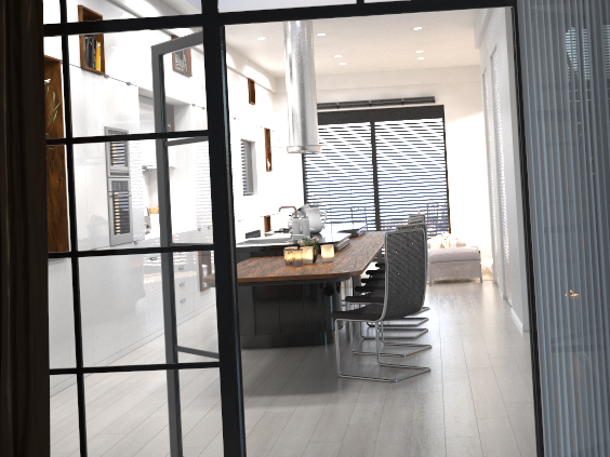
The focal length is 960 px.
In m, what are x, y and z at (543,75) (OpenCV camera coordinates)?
(0.99, -0.64, 3.89)

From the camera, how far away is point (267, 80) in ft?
52.5

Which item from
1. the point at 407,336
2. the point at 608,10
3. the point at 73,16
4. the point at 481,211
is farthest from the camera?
the point at 481,211

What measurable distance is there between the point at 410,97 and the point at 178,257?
1255 cm

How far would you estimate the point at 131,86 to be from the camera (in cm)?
437

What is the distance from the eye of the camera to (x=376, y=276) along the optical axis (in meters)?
9.47

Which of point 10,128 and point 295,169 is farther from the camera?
point 295,169

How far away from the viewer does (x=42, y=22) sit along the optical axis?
4.02 metres

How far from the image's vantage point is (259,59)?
47.7 feet

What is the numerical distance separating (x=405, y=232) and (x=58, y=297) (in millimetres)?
2863

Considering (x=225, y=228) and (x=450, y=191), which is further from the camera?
(x=450, y=191)

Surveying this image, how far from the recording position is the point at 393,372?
22.6ft

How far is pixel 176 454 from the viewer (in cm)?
442

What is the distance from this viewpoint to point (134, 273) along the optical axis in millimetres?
4407

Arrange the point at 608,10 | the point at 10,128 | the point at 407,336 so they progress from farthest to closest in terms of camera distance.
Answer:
the point at 407,336
the point at 10,128
the point at 608,10

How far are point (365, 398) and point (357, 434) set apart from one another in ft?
2.92

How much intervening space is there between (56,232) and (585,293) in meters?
2.35

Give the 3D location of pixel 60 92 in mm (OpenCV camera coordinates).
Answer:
(-1109, -621, 4415)

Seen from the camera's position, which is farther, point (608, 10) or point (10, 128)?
point (10, 128)

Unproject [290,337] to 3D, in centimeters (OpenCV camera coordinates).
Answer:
(-12, 93, 830)

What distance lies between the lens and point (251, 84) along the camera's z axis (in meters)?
14.9

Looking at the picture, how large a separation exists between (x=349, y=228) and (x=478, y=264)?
2637 mm

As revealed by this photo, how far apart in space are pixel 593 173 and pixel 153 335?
6.76 ft
